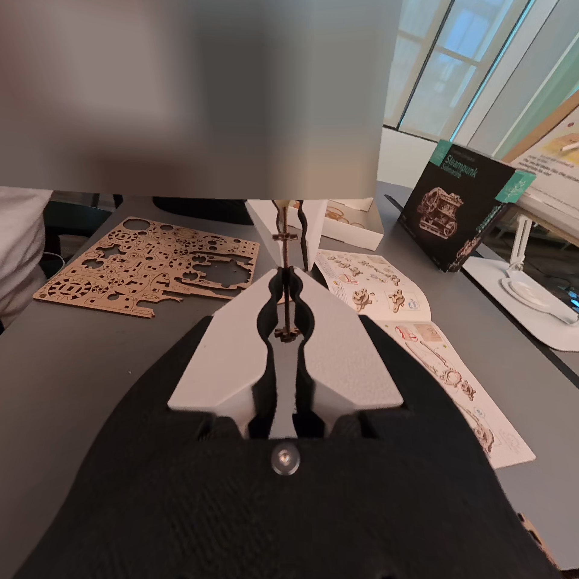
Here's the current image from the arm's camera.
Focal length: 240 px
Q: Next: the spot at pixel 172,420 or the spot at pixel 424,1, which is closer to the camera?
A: the spot at pixel 172,420
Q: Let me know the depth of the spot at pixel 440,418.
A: roughly 0.061 m
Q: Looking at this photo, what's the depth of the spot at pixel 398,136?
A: roughly 2.765 m
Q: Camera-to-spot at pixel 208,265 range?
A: roughly 0.297 m
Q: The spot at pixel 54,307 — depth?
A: roughly 0.211 m
